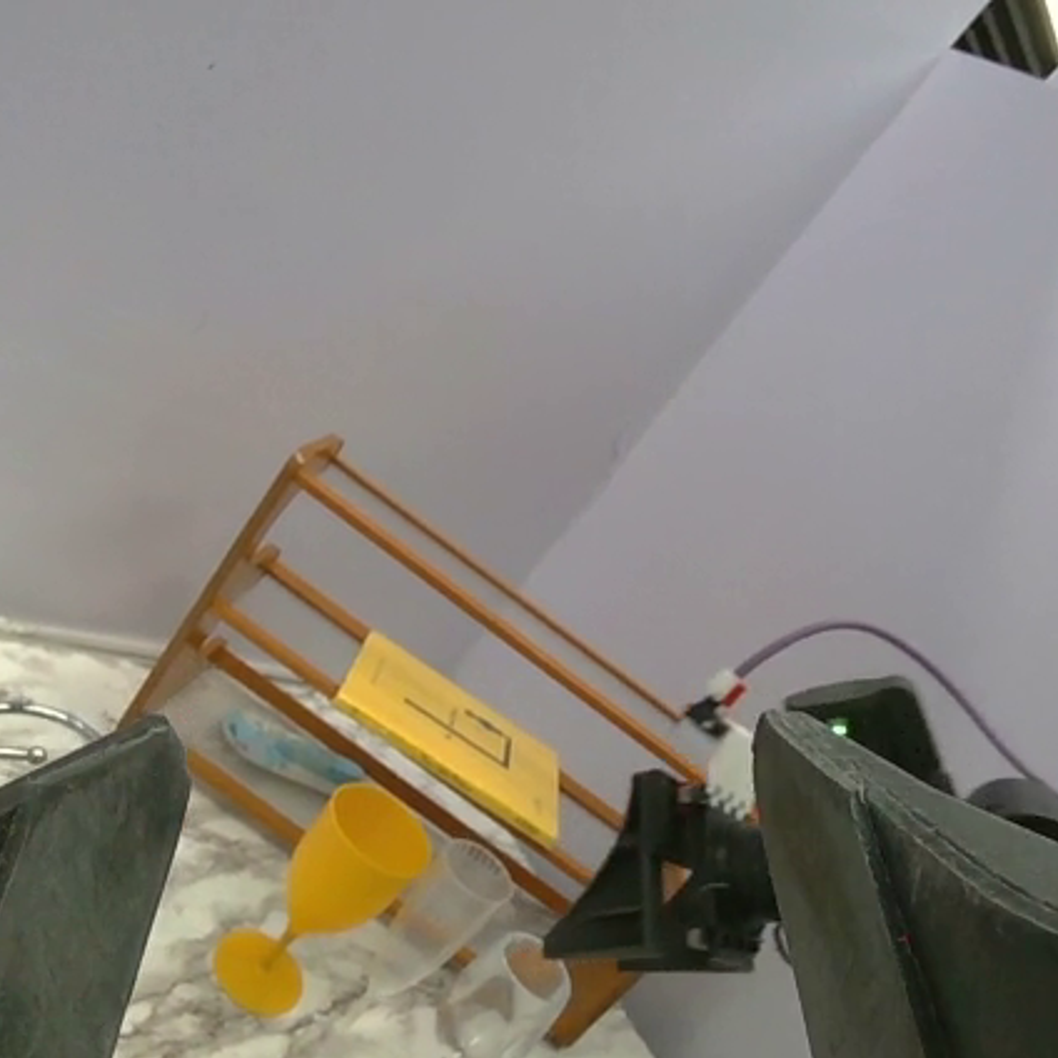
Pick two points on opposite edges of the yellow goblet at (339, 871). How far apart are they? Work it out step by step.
True size ~ 18.4 cm
Edge pixels: (225, 992), (403, 806)
Size in the image = sqrt((403 - 225)**2 + (992 - 806)**2) = 257 px
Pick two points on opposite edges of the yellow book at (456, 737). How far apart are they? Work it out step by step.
True size ~ 21.2 cm
Edge pixels: (353, 668), (558, 805)
Size in the image = sqrt((558 - 353)**2 + (805 - 668)**2) = 247 px
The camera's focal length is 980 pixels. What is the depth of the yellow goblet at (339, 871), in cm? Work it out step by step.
Depth = focal length * true size / size in the image = 980 * 18.4 / 257 = 70.2 cm
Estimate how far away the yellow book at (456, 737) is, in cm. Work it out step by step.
Depth = focal length * true size / size in the image = 980 * 21.2 / 247 = 84.1 cm
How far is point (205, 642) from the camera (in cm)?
93.4
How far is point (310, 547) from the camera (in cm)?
101.6
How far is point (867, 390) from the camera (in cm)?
98.2
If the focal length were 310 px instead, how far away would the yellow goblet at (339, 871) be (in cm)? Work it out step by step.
Depth = focal length * true size / size in the image = 310 * 18.4 / 257 = 22.2 cm
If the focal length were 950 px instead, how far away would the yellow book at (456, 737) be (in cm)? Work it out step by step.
Depth = focal length * true size / size in the image = 950 * 21.2 / 247 = 81.5 cm
